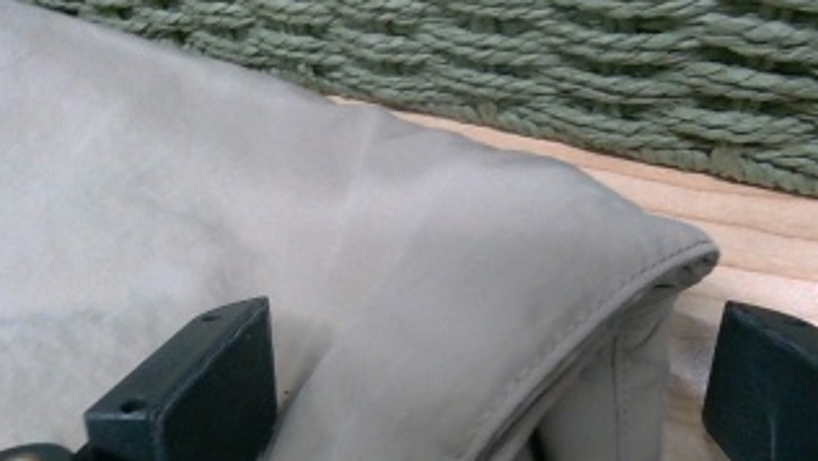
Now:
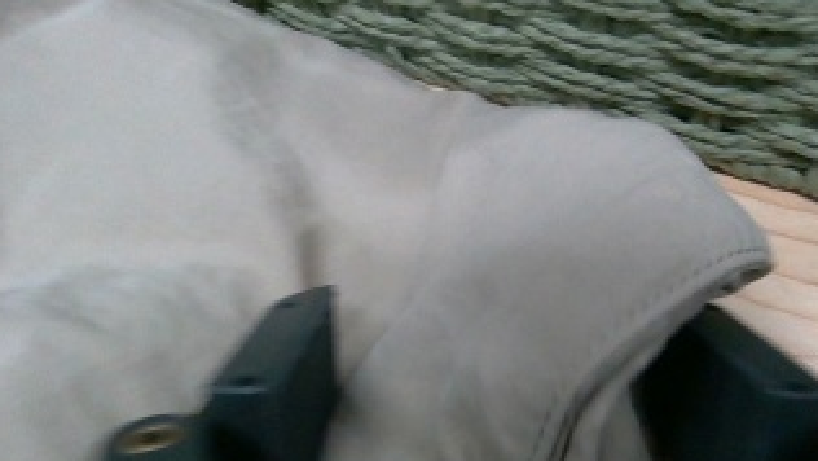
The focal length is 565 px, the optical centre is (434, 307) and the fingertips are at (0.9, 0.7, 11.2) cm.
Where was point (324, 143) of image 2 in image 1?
[236, 173]
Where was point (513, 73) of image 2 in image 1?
[419, 81]
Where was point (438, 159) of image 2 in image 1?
[353, 181]
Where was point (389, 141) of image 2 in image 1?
[302, 167]
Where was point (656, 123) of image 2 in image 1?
[559, 121]
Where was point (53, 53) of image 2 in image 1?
out of view
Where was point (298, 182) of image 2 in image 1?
[208, 213]
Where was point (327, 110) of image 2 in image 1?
[236, 140]
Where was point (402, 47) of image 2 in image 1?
[312, 65]
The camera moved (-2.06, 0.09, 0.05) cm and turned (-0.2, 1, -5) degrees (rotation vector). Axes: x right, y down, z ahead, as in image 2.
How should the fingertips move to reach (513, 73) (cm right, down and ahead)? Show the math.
Match in image 1: (419, 81)
Lens distortion: small
Without the rotation = (419, 81) rotated by (0.2, -1, 5) degrees = (429, 78)
Parallax in x = 429 − 513 = -84 px
Pixels from centre = 429 − 434 = -5 px
Depth = (focal length × move right − pixels from centre × move ahead) / parallax = (565 × (-2.06) − (-5) × 0.05) / (-84) = (-1163.9 − (-0.25)) / (-84) = -1163.65 / (-84) = 13.9 cm
Right of the camera = (x − centre x) × depth / focal length = (513 − 434) × 13.9 / 565 = 1.9 cm
Down from the camera = (y − centre y) × depth / focal length = (73 − 307) × 13.9 / 565 = -5.8 cm
Offset = (right, down, depth) − fingertips = (1.9, -5.8, 13.9) − (0.9, 0.7, 11.2) = (1.0, -6.5, 2.7) cm
Is that point where the fingertips would close? no
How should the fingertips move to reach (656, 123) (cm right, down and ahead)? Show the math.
Match in image 1: (559, 121)
Lens distortion: small
Without the rotation = (559, 121) rotated by (0.2, -1, 5) degrees = (565, 131)
Parallax in x = 565 − 656 = -91 px
Pixels from centre = 565 − 434 = 131 px
Depth = (focal length × move right − pixels from centre × move ahead) / parallax = (565 × (-2.06) − 131 × 0.05) / (-91) = (-1163.9 − 6.55) / (-91) = -1170.45 / (-91) = 12.9 cm
Right of the camera = (x − centre x) × depth / focal length = (656 − 434) × 12.9 / 565 = 5.1 cm
Down from the camera = (y − centre y) × depth / focal length = (123 − 307) × 12.9 / 565 = -4.2 cm
Offset = (right, down, depth) − fingertips = (5.1, -4.2, 12.9) − (0.9, 0.7, 11.2) = (4.2, -4.9, 1.7) cm
Is that point where the fingertips would close? no
